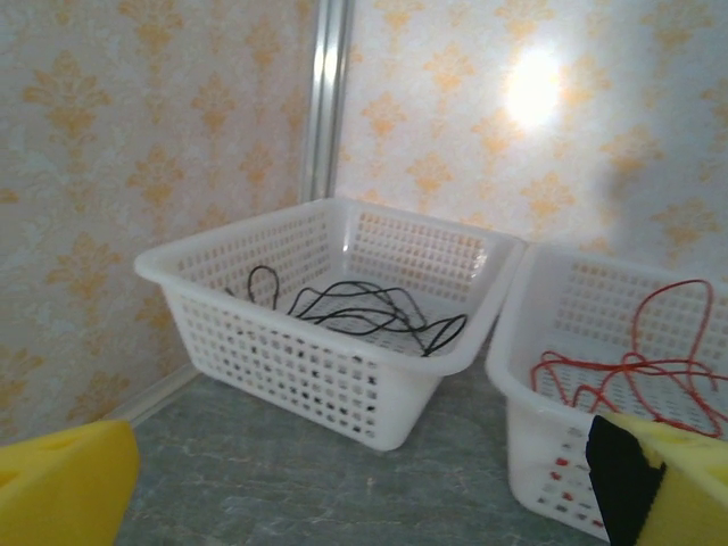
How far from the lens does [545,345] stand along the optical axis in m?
0.495

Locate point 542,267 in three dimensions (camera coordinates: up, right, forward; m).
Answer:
(0.007, 0.213, 0.518)

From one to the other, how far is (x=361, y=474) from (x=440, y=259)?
1.051ft

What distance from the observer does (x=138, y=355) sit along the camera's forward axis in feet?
1.351

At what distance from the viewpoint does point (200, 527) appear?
10.06 inches

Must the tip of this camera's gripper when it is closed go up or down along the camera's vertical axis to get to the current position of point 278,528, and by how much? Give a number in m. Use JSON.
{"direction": "down", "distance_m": 0.115}

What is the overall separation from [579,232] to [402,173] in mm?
226

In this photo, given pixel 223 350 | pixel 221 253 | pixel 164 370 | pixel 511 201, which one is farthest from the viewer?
pixel 511 201

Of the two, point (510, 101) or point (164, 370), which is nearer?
point (164, 370)

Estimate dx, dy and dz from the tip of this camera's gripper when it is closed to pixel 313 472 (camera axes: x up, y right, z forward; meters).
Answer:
(-0.100, -0.032, 0.209)

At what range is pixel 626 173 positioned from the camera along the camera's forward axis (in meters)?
0.481

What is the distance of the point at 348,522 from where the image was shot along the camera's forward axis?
26.9cm

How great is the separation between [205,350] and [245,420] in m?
0.063

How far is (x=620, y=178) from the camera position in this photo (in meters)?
0.484

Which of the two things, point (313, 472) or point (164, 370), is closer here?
point (313, 472)

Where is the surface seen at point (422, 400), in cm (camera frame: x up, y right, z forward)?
(-8.1, 4.1, 28.4)

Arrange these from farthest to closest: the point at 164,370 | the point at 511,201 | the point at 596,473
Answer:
1. the point at 511,201
2. the point at 164,370
3. the point at 596,473

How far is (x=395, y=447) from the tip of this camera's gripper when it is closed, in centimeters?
24.4

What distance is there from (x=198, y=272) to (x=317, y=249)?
8.09 inches

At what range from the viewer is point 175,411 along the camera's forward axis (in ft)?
1.116

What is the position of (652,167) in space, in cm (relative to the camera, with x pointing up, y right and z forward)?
(11.3, 31.1, 47.0)

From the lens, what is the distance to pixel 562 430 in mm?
232

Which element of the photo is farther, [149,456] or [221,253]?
[221,253]

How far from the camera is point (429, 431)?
35.4 centimetres

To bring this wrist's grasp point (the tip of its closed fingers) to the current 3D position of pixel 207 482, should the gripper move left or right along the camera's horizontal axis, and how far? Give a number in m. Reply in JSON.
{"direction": "left", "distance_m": 0.098}

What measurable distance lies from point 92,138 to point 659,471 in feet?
1.210

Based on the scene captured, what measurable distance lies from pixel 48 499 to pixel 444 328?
1.471 ft
